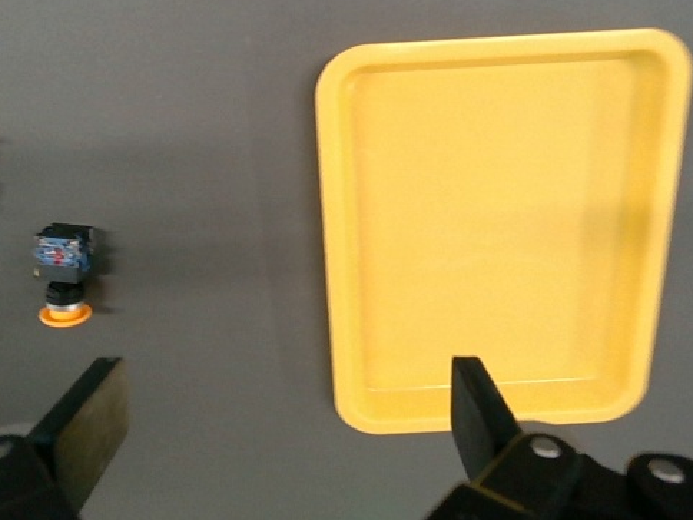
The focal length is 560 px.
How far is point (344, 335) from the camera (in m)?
0.46
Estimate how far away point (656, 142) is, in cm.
40.8
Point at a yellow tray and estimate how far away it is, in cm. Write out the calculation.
Position in the image: (504, 222)
Endpoints: (323, 242), (672, 222)
Span in pixels = √((672 - 323)² + (242 - 222)²) = 350 px
Real span ≈ 26.8 cm
Depth = focal length × real span / span in pixels = 560 × 26.8 / 350 = 42.9 cm
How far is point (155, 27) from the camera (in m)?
0.41
